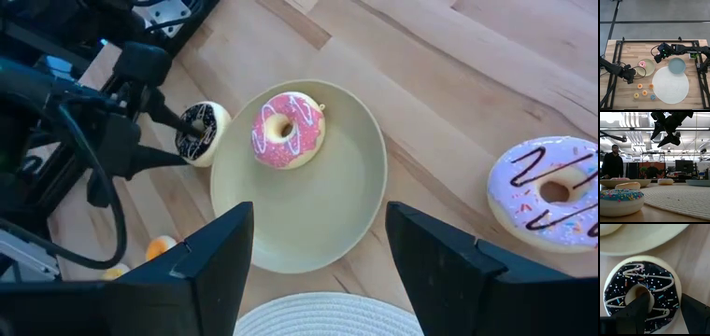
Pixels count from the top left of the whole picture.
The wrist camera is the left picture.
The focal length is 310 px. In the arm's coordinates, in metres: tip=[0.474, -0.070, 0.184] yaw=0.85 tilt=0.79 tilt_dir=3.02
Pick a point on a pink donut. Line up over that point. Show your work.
Pink donut: pixel (286, 129)
Going straight down, the gripper lands at: (415, 236)
Error right in the picture: about -0.115 m
Error up in the picture: about 0.113 m
Picture right, in the arm's axes = (cos(yaw), sin(yaw)) = (cos(0.85), sin(0.85)) = (0.660, 0.751)
Picture up, in the arm's axes = (-sin(yaw), cos(yaw)) = (-0.751, 0.660)
Move = error right * picture right + error up * picture up = -0.115 * (0.660, 0.751) + 0.113 * (-0.751, 0.660) = (-0.161, -0.012) m
New position = tip + move = (0.474, -0.070) + (-0.161, -0.012) = (0.313, -0.082) m
Length of the move = sqrt((-0.161)^2 + (-0.012)^2) = 0.161 m
Already lined up (within 0.02 m)? 0.161 >= 0.02, so no
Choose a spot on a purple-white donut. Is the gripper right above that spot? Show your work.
Purple-white donut: pixel (551, 190)
Going straight down, the gripper lands at: (415, 236)
Error right in the picture: about 0.099 m
Error up in the picture: about 0.030 m
Picture right, in the arm's axes = (cos(yaw), sin(yaw)) = (cos(0.85), sin(0.85)) = (0.660, 0.751)
Picture up, in the arm's axes = (-sin(yaw), cos(yaw)) = (-0.751, 0.660)
Move = error right * picture right + error up * picture up = 0.099 * (0.660, 0.751) + 0.030 * (-0.751, 0.660) = (0.043, 0.094) m
New position = tip + move = (0.474, -0.070) + (0.043, 0.094) = (0.517, 0.024) m
Length of the move = sqrt(0.043^2 + 0.094^2) = 0.103 m
Lined up (within 0.02 m)? 0.103 >= 0.02, so no
